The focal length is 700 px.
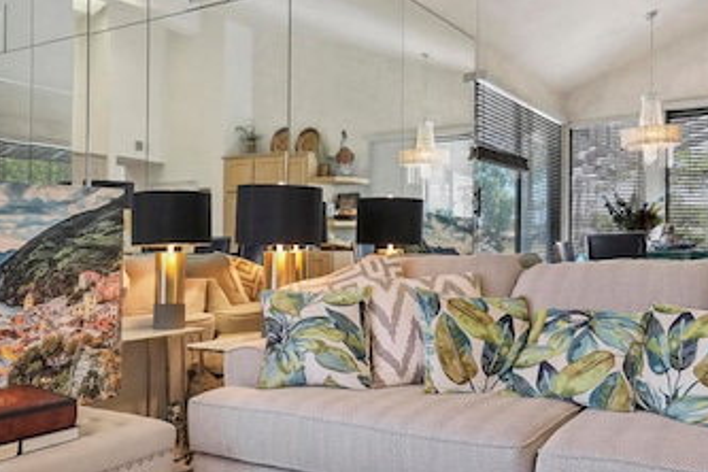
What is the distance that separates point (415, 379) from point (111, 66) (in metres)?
2.45

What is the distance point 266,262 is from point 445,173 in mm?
1839

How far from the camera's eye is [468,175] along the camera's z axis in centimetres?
490

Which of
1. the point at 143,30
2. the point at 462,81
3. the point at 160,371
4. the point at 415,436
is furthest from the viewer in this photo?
the point at 462,81

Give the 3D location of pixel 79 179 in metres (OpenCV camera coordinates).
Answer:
(-1.32, -0.27, 3.47)

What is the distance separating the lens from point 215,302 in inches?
154

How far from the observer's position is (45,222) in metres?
2.46

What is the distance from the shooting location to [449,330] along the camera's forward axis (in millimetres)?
2330

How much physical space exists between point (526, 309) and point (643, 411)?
55 cm

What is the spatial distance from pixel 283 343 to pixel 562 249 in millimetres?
2869

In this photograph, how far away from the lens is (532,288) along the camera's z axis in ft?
8.43

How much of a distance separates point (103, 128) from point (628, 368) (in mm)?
2837

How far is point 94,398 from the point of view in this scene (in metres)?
2.57

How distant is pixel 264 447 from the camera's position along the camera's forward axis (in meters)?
2.15

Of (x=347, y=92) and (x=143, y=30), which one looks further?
(x=347, y=92)

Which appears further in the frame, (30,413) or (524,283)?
(524,283)

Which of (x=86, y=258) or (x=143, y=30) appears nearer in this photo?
(x=86, y=258)

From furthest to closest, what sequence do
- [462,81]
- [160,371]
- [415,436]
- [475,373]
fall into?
[462,81], [160,371], [475,373], [415,436]

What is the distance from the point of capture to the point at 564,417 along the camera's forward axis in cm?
198

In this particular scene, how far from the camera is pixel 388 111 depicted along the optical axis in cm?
506

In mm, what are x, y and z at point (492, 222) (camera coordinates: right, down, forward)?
(993, -94, 4938)

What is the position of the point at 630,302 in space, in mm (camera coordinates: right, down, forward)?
(946, 230, 2325)

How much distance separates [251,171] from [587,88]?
2373 millimetres
